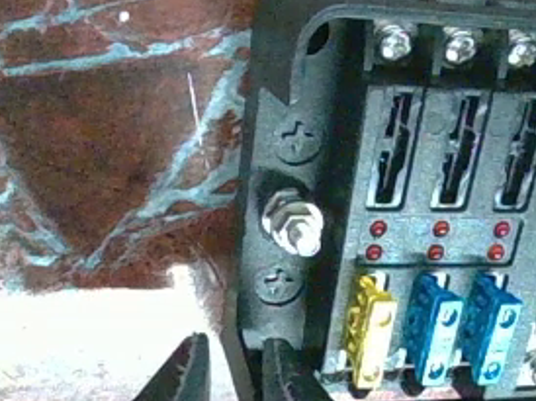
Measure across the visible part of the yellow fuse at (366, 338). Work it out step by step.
Real size ≈ 2.1 cm
Opposite edges: (357, 388), (377, 282)
Size in the image = √((377 - 357)² + (388 - 282)²) = 108 px
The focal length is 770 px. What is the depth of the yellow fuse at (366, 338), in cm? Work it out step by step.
Distance = focal length · real size / size in the image = 770 · 2.1 / 108 = 15.0 cm
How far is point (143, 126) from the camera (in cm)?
14.6
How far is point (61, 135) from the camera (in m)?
0.143
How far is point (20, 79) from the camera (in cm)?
13.7
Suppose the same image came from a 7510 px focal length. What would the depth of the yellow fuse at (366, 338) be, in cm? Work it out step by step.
Distance = focal length · real size / size in the image = 7510 · 2.1 / 108 = 146.0 cm
